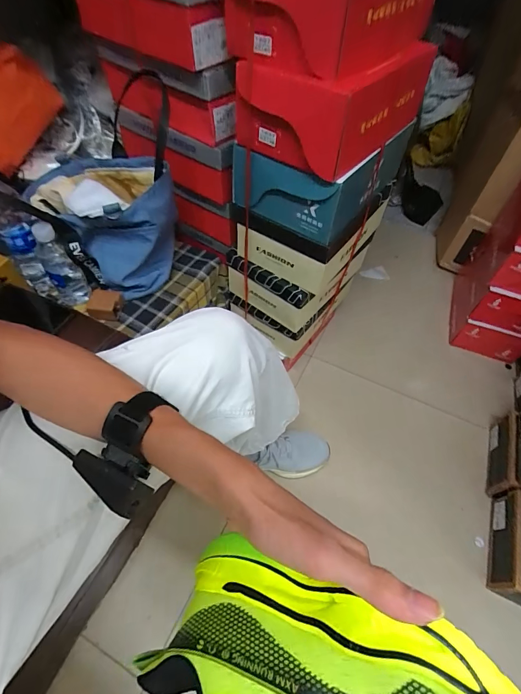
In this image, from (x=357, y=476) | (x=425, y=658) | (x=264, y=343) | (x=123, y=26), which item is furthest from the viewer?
(x=357, y=476)

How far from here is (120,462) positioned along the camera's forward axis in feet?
0.944

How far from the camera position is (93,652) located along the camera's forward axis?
0.627 m

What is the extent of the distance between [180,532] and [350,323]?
781mm

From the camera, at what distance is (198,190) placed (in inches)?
29.13

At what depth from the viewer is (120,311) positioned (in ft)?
2.284

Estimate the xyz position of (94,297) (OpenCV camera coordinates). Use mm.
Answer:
(-333, -100, 690)

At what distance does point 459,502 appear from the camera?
0.848 meters

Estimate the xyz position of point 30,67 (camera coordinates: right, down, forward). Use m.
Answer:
(-0.446, -0.542, 0.666)

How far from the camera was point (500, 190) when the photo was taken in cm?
102.0

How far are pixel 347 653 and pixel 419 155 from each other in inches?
74.17

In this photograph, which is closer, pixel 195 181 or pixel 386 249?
pixel 195 181

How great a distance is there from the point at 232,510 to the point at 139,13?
749mm

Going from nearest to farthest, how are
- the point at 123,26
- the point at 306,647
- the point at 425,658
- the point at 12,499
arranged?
1. the point at 425,658
2. the point at 306,647
3. the point at 12,499
4. the point at 123,26

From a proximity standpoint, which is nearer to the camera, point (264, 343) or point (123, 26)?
point (264, 343)

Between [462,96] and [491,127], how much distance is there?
18.1 cm

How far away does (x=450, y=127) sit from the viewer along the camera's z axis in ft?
4.834

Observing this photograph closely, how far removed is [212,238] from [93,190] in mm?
292

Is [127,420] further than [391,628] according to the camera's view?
Yes

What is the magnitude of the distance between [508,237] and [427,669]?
4.026 feet

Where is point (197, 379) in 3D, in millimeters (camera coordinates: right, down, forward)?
(-63, 33, 343)

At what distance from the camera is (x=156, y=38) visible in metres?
0.558

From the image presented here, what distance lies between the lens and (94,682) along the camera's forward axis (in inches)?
23.82
